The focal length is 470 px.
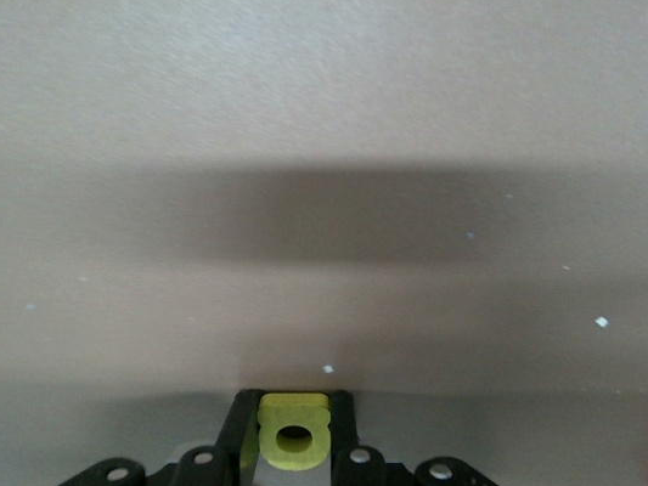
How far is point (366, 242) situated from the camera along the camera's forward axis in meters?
0.146

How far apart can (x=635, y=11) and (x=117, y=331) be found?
0.594 feet

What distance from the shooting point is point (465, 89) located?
13.5 cm

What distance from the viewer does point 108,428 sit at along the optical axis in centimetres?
16.1

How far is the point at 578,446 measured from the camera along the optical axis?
0.539 feet

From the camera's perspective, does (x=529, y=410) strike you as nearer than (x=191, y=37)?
No

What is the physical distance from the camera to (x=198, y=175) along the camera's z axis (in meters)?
0.140

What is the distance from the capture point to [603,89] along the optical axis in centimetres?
13.5

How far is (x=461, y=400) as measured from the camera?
160mm

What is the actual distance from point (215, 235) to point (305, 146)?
0.127ft

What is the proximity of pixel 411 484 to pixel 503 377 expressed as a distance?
2.40 inches

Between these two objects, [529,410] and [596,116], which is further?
[529,410]

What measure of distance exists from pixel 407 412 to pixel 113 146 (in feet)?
0.417

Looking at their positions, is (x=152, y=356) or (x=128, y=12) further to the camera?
(x=152, y=356)

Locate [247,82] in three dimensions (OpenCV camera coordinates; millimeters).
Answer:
(-22, -46, 134)

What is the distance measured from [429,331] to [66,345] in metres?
0.119

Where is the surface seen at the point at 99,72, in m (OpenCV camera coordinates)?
(-0.064, -0.049, 0.133)

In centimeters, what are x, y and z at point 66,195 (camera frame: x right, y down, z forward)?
(-7.8, -1.5, 14.1)

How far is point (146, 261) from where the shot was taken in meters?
0.147

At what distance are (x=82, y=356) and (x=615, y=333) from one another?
6.93 inches

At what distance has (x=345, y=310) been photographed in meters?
0.151
